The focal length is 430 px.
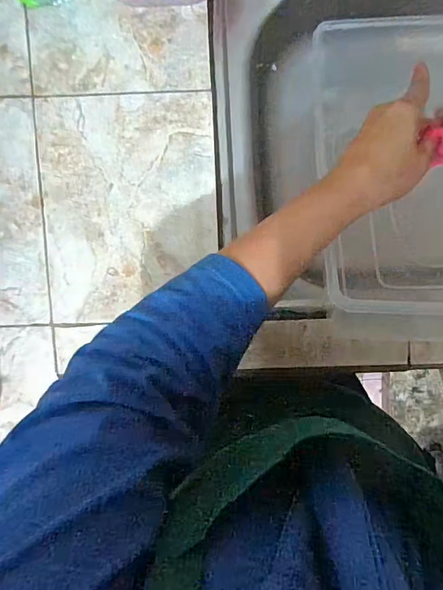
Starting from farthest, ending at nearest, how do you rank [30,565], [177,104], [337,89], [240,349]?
[337,89]
[177,104]
[240,349]
[30,565]

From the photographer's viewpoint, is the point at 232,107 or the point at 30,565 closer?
the point at 30,565

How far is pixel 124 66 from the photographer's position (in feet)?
1.514

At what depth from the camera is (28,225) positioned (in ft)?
1.640

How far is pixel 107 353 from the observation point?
29.1 cm

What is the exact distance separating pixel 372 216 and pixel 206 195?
20.2 centimetres

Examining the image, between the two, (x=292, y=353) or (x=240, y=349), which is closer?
(x=240, y=349)

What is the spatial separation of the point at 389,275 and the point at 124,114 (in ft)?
1.150

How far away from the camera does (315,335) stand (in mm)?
476

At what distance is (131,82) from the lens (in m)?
0.464

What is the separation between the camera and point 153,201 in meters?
0.480

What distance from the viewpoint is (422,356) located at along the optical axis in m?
0.470

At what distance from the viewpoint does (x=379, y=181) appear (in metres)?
0.336

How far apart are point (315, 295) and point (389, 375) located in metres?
0.807

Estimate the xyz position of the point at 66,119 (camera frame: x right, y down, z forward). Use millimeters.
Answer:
(-167, -191, 477)

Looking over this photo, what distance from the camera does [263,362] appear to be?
46.7cm

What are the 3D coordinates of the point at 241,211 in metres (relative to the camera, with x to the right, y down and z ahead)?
(0.024, -0.096, 0.490)

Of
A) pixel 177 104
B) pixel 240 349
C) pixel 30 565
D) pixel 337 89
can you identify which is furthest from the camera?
pixel 337 89

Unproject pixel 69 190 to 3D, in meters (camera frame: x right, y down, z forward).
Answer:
(-0.166, -0.116, 0.489)

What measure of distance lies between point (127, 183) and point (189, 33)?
171 mm

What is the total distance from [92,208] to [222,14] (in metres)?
0.256

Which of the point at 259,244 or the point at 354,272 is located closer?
the point at 259,244

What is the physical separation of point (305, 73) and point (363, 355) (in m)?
0.361
